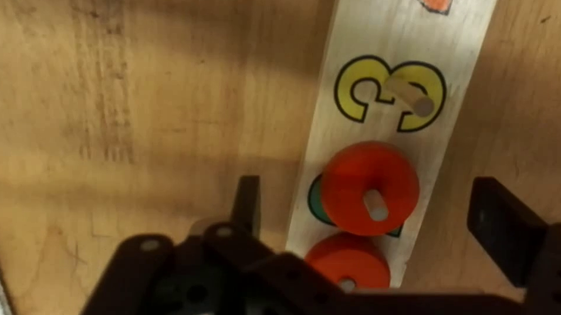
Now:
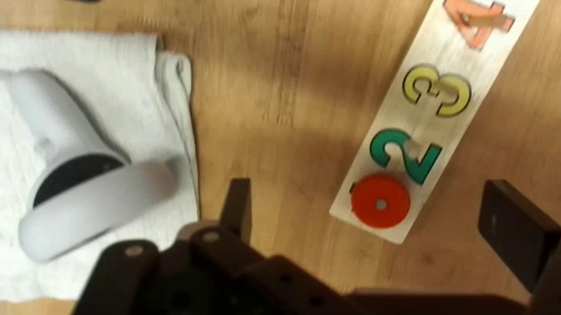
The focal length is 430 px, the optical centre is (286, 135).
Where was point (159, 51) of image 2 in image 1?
out of view
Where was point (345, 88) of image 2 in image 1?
[209, 92]
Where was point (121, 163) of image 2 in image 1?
out of view
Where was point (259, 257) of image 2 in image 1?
on the gripper
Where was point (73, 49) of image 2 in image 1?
out of view
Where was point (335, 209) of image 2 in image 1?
hidden
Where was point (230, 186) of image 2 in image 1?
on the gripper
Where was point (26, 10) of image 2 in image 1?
out of view
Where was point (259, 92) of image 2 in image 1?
[64, 112]
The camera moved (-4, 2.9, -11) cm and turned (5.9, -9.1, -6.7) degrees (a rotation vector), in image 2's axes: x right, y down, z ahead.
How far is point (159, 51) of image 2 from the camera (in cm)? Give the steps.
Match in image 1: out of view, so can't triangulate
Depth by eye: about 28.5 cm
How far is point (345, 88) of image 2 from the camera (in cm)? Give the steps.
Match in image 1: (209, 92)
Lens distortion: small
Corrected for the turn = (209, 92) rotated by (-5.9, 9.1, 6.7) degrees = (281, 132)
Parallax in x = 281 - 345 = -64 px
Pixels from centre = 281 - 286 = -5 px
Depth = (focal length * move right - pixels from centre * move ahead) / parallax = (430 * (-4) - (-5) * (-11)) / (-64) = (-1720 - 55) / (-64) = -1775 / (-64) = 27.7 cm
